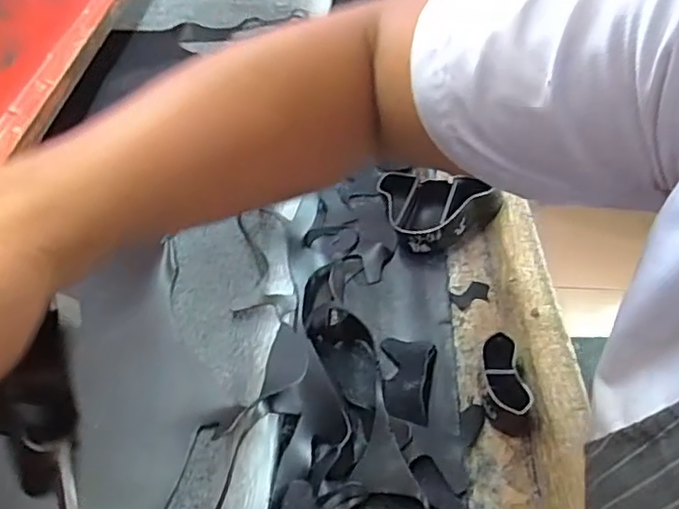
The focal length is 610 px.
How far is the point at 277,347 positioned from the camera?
1.627ft

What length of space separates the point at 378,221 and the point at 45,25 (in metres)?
0.410

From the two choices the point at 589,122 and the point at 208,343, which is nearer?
the point at 589,122

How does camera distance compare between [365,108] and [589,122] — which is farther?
[365,108]

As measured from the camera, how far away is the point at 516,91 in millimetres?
258

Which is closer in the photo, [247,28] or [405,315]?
[405,315]

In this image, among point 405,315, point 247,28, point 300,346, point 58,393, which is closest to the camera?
point 58,393

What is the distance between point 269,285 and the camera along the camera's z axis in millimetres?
545

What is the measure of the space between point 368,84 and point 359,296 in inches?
11.43

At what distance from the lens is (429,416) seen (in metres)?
0.482

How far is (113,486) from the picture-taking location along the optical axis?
0.421 metres

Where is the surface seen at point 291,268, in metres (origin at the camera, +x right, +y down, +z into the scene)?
(-0.044, 0.013, 0.575)

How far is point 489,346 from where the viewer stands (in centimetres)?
49.6

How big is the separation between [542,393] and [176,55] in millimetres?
661

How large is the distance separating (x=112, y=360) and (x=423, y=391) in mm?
243

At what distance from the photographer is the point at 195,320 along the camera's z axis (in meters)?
0.527

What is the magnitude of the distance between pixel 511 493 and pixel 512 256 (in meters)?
0.217

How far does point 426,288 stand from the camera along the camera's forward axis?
586 millimetres

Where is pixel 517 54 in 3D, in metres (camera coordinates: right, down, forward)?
(0.076, -0.085, 0.257)

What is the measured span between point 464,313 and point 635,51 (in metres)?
0.360

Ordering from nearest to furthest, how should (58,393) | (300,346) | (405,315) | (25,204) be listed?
1. (25,204)
2. (58,393)
3. (300,346)
4. (405,315)

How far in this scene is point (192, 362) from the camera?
0.499 meters

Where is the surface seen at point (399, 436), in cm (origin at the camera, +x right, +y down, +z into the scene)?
(4.7, 14.0, 47.0)
